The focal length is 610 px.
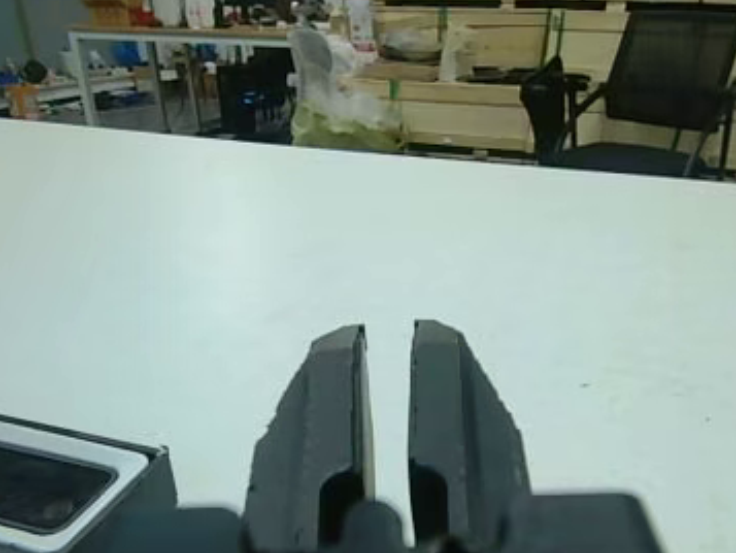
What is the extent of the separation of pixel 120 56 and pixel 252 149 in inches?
148.38

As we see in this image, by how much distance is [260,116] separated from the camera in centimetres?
372.9

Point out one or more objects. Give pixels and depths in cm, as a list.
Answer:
- black chair (664,81): 211.3 cm

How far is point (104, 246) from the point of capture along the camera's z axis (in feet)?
1.375

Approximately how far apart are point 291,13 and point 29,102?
1.555m

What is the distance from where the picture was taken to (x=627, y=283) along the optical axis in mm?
366

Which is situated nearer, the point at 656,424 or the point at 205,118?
the point at 656,424

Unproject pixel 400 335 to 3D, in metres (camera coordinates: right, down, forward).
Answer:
(0.017, 0.029, 0.305)

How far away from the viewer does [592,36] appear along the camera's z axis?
2.418 m

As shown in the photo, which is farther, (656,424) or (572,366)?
(572,366)

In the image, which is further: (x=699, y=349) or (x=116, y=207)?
(x=116, y=207)

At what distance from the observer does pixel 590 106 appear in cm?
229.4

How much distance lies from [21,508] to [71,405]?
90 millimetres

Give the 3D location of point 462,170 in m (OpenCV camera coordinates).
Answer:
(0.093, -0.103, 0.618)

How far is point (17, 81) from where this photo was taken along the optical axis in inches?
152.66

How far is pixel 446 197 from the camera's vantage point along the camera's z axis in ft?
1.760

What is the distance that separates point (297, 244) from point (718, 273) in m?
0.272

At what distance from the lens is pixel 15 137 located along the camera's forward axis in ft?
2.474
